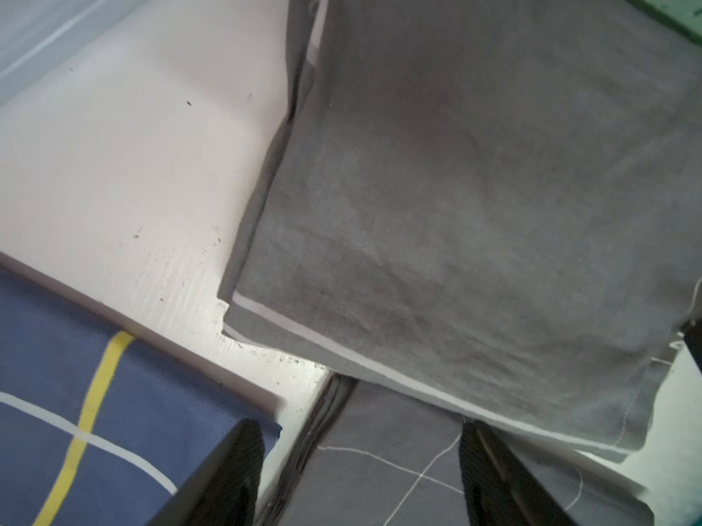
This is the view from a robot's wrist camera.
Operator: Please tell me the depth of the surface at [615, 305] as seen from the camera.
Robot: ~184 mm
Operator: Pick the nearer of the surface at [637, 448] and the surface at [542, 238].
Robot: the surface at [542, 238]
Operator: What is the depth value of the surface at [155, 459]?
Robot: ~219 mm
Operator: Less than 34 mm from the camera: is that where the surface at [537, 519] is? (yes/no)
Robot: no
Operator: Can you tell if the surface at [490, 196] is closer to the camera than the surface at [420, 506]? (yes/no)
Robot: yes
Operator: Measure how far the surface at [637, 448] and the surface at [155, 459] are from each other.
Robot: ~316 mm
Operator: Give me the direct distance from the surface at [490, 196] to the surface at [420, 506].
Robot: ~206 mm
